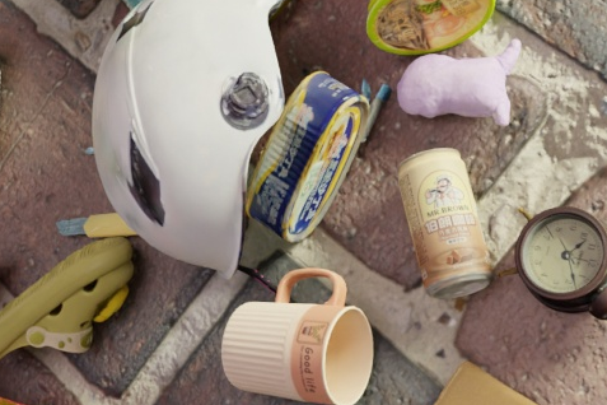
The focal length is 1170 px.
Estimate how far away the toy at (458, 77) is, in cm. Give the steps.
Edge pixels: (395, 88), (507, 88)
True size: about 9.6 cm
Apparent size = 507 - 395 = 112 px
Distance from the camera = focal length * true size / apparent size = 1170 * 9.6 / 112 = 100.3 cm
